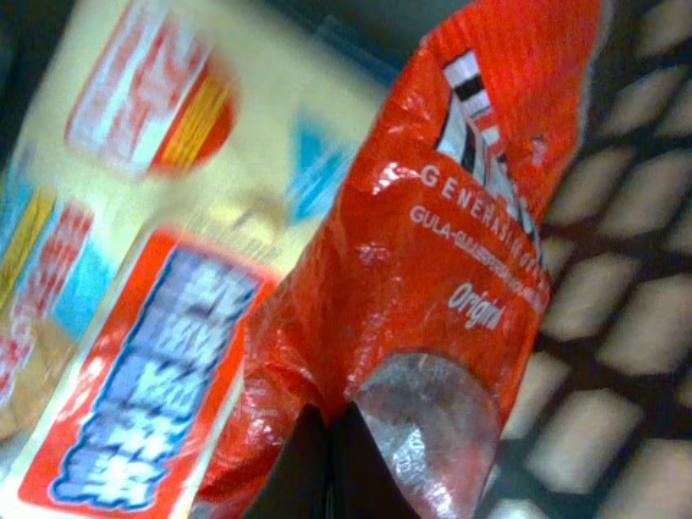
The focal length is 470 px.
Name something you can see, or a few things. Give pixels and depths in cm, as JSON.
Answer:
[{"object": "red-and-blue label", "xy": [147, 260], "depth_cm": 11.9}]

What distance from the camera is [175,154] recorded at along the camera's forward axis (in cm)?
11.6

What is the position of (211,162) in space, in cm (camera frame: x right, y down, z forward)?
(-3.5, -2.5, 12.0)

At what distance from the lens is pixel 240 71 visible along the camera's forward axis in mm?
118

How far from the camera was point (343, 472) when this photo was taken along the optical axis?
0.220 feet

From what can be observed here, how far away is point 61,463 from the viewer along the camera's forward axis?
0.403 ft

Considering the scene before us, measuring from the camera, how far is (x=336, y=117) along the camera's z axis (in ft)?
0.42

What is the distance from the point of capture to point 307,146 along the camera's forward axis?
0.13 metres

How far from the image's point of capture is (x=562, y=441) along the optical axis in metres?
0.13

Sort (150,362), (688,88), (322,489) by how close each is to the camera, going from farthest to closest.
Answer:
(688,88) > (150,362) > (322,489)

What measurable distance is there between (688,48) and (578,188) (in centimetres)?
5.4

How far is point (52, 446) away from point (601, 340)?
0.15m

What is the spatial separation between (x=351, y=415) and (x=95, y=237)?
0.08 m

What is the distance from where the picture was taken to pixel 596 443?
0.12 meters

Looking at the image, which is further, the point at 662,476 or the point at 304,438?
the point at 662,476

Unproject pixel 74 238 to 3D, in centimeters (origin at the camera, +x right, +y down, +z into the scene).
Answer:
(-6.7, -0.5, 11.3)

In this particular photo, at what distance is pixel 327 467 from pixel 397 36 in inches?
5.59

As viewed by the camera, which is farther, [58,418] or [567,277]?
[567,277]
